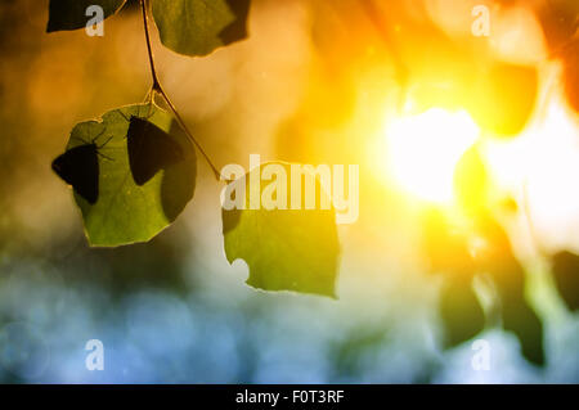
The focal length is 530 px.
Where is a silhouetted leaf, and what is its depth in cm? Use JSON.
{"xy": [119, 184], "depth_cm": 19.0}
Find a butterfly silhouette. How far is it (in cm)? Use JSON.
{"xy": [81, 169], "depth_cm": 18.6}
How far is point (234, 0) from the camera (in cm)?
19.5
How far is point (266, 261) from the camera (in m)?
0.188
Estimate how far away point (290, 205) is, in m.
0.190
